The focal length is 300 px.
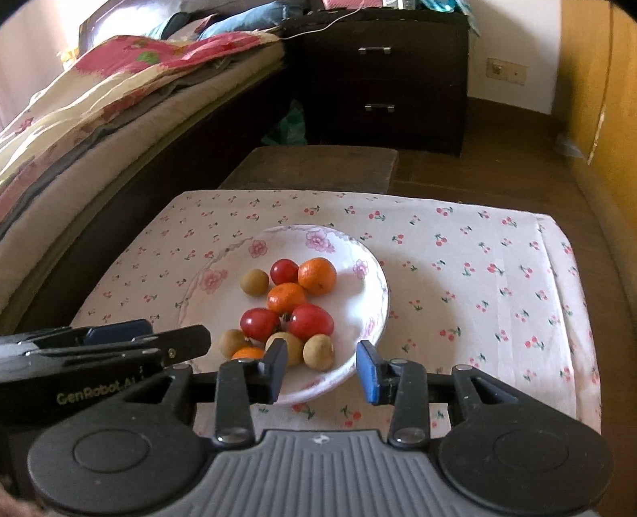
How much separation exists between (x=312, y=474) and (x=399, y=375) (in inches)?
2.24

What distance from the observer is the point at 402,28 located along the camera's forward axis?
2.121 ft

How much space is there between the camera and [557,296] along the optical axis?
0.739 feet

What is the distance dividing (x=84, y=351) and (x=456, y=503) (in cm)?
12.7

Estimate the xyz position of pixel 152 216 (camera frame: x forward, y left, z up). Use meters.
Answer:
(0.465, 0.289, 0.077)

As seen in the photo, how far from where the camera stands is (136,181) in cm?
42.5

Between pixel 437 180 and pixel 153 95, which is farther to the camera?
pixel 437 180

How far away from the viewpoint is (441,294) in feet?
0.85

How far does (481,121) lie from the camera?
1058 mm

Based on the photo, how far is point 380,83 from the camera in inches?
31.53

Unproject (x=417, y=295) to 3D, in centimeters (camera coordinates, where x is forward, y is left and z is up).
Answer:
(26.6, -9.2, -3.4)

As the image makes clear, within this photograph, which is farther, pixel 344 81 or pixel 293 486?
pixel 344 81

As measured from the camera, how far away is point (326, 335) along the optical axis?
0.23m

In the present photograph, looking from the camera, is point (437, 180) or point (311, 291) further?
point (437, 180)

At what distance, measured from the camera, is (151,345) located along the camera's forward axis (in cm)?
11.2

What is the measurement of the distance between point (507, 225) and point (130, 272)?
481 mm

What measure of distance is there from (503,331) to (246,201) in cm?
35.8

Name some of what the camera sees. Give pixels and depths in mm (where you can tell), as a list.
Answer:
- dark drawer chest (382, 78): 788 mm
- brown stool (314, 167): 471 mm
- bed (97, 110): 337 mm
- tangerine (248, 352)
- brown fruit (318, 351): 212 mm
- cherry-print cloth (479, 287): 257 mm
